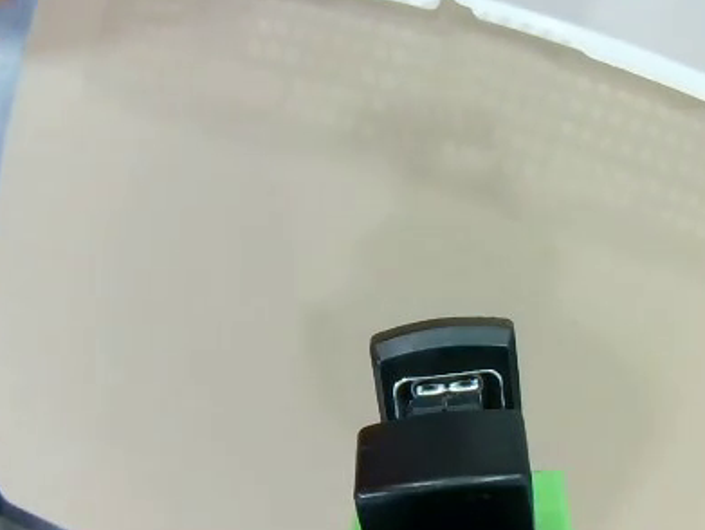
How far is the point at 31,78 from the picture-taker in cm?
41.1

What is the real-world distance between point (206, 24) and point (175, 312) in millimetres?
185

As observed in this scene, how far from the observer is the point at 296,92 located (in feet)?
1.256

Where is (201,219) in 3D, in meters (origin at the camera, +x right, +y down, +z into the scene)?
(-0.096, -0.030, 0.406)

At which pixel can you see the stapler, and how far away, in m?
(448, 491), 0.094 m

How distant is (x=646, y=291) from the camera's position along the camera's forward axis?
1.199ft

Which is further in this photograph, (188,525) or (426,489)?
(188,525)

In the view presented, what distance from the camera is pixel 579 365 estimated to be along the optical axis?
0.380 metres

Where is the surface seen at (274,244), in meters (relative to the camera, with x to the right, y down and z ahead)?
(-0.048, -0.013, 0.400)

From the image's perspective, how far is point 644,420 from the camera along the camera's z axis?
0.378m

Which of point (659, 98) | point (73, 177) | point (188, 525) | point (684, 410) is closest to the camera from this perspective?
point (659, 98)

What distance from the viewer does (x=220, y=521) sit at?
442 mm

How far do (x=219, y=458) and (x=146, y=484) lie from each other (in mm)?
67

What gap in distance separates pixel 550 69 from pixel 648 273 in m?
0.134

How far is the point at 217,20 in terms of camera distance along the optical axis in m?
0.384

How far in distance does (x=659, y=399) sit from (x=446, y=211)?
179 millimetres

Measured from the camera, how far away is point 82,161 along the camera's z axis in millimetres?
414

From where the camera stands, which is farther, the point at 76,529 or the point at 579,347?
the point at 76,529
